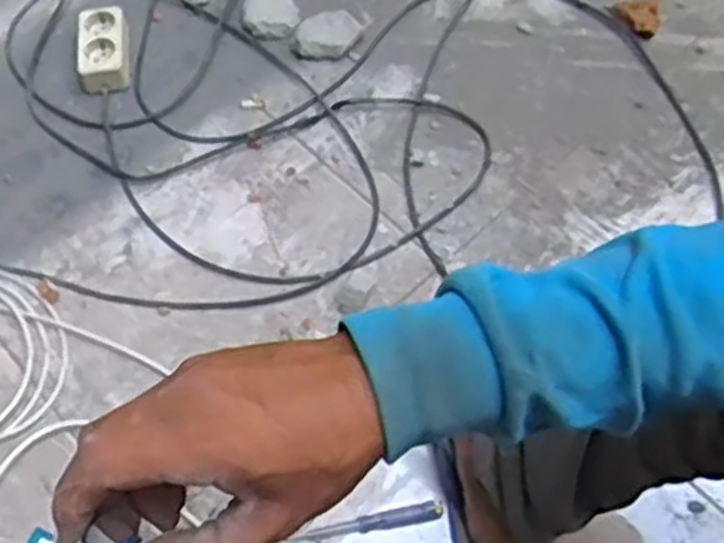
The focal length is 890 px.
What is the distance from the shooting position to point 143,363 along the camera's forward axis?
88.9 cm

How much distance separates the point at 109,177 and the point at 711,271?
755 millimetres

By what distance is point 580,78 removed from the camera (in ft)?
3.575

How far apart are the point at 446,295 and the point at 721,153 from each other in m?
0.760

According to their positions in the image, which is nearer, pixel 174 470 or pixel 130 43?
pixel 174 470

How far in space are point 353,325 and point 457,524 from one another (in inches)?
19.87

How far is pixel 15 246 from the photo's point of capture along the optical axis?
37.24 inches

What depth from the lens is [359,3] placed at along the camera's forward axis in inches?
43.46

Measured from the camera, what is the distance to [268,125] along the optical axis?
3.366 ft

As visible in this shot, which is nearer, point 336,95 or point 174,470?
point 174,470

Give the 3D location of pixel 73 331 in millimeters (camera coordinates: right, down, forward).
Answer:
(-302, 61, 902)

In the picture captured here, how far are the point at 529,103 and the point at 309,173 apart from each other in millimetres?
275

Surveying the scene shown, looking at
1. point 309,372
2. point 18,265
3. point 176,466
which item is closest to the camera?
point 176,466

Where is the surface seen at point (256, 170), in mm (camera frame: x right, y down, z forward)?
(-123, -116, 998)

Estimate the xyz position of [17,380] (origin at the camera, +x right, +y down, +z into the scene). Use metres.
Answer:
(-0.353, 0.110, 0.880)

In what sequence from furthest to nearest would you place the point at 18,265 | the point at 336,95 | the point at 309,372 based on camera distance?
the point at 336,95 → the point at 18,265 → the point at 309,372

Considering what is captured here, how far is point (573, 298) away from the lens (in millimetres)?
379

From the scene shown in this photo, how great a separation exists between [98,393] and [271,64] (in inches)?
17.51

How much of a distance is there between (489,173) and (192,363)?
705 millimetres

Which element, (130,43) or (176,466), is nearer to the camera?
(176,466)

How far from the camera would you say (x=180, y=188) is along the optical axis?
983mm

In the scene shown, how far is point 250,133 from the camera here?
1.022 metres

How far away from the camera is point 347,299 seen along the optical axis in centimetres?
92.1
